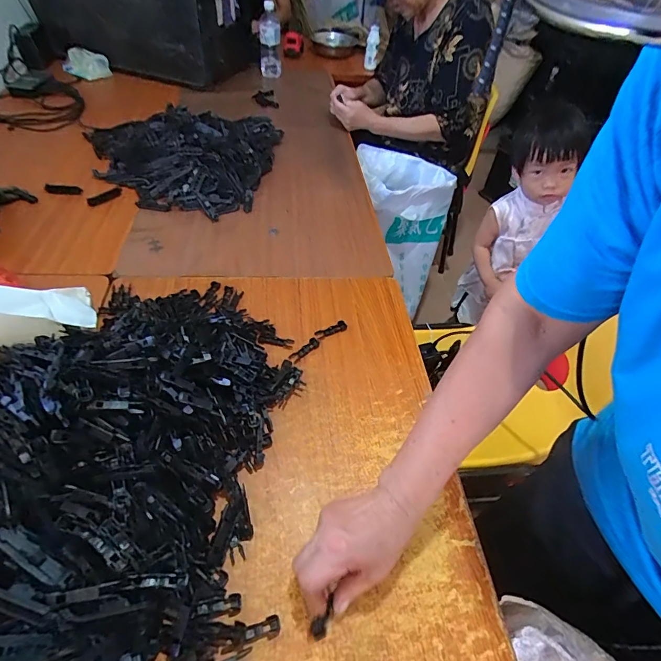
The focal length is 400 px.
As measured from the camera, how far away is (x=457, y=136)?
4.007 feet

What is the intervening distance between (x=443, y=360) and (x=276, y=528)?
0.474m

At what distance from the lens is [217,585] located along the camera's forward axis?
40.1 centimetres

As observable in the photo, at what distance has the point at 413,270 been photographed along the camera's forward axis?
1273 mm

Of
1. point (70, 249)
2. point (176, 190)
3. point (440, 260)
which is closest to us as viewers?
point (70, 249)

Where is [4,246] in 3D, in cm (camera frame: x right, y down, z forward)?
(-59.0, -15.2, 72.2)

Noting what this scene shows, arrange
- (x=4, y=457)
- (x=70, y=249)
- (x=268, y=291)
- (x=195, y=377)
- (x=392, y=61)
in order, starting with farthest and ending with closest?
(x=392, y=61) > (x=70, y=249) > (x=268, y=291) > (x=195, y=377) > (x=4, y=457)

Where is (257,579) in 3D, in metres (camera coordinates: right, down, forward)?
(-0.075, 0.258, 0.413)

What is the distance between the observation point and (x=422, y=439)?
1.277 ft

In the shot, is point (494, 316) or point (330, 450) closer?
point (494, 316)

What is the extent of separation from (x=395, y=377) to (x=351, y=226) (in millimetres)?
424

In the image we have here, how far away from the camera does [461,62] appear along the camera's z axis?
3.560 feet

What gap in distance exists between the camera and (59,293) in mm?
533

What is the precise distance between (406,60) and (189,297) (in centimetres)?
111.9

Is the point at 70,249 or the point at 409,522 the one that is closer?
the point at 409,522

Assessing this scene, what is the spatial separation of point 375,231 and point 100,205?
57.8 cm

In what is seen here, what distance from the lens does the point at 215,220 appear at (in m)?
0.818

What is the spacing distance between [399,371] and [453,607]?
29.9 cm

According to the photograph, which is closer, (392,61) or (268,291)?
(268,291)

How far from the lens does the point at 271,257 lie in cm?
77.9

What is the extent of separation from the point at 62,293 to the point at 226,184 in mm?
440

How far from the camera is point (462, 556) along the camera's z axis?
1.449 ft

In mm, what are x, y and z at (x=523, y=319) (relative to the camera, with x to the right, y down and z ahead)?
(175, -10, 362)
